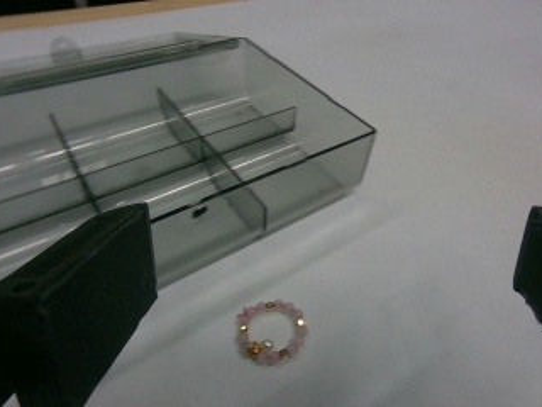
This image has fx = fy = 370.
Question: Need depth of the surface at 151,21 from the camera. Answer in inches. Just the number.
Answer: 14.5

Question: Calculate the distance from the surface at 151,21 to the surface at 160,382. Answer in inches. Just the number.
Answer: 13.6

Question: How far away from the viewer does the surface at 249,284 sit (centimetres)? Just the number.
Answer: 16.5

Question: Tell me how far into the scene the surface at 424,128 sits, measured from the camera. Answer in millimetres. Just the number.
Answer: 255

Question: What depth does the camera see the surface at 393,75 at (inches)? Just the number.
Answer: 12.2

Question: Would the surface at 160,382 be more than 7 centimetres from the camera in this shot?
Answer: Yep.

